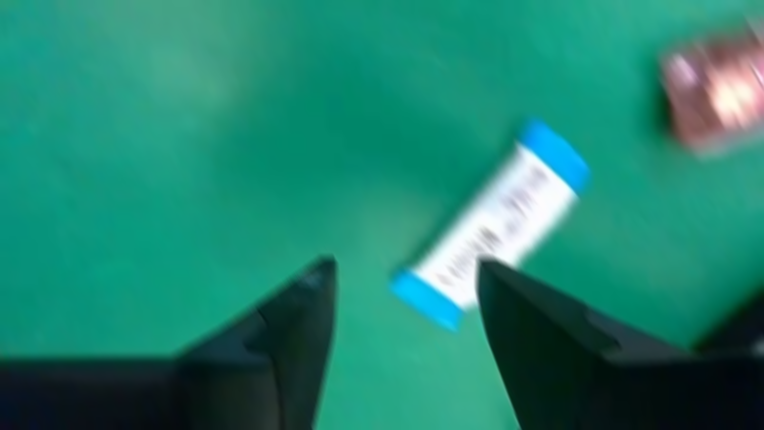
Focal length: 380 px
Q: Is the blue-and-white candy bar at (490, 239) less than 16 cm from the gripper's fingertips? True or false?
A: true
